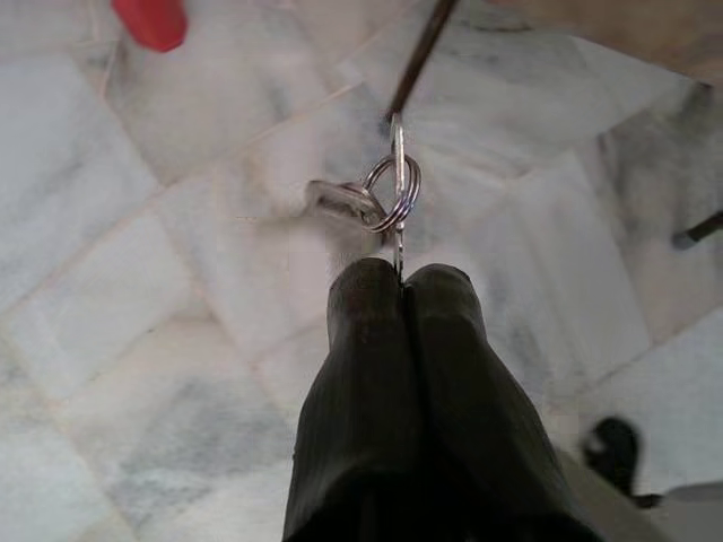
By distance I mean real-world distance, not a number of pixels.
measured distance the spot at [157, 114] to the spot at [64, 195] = 172 millimeters
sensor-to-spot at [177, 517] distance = 613 millimeters
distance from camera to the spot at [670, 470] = 669 millimeters
